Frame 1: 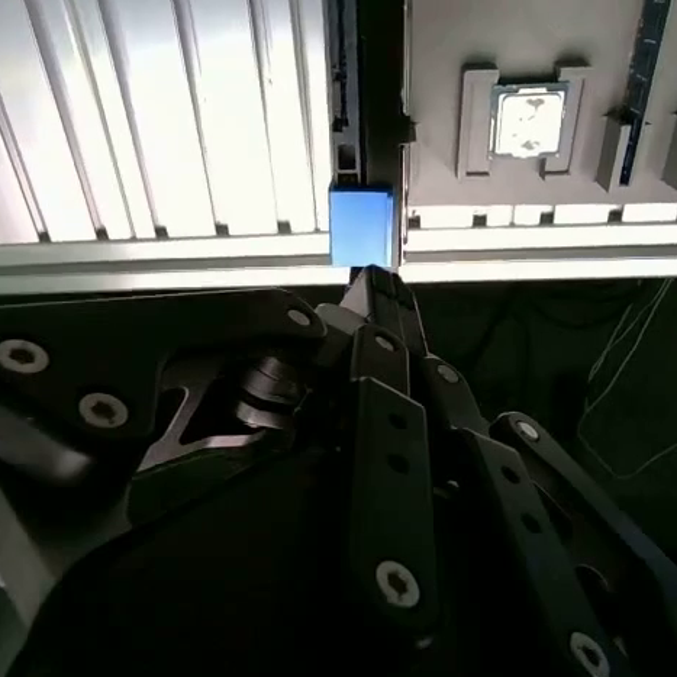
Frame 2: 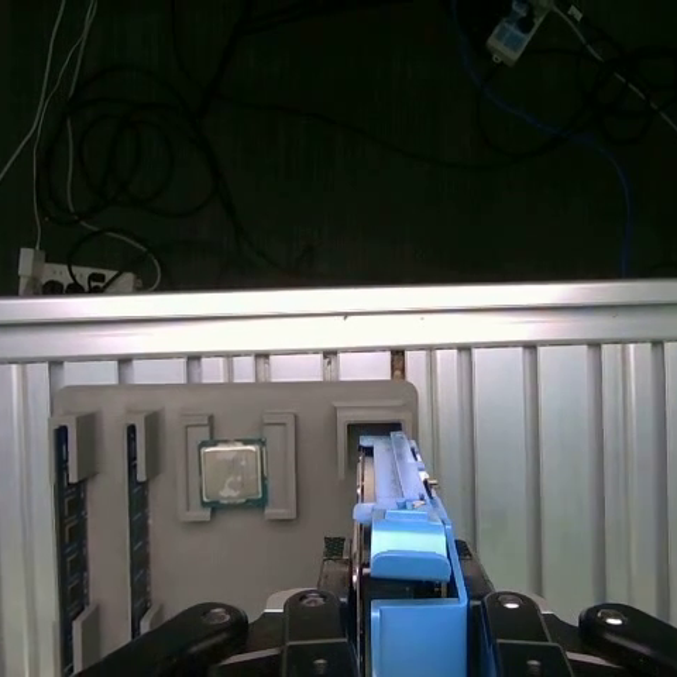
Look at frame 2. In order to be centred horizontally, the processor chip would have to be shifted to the right.
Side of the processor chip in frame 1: right.
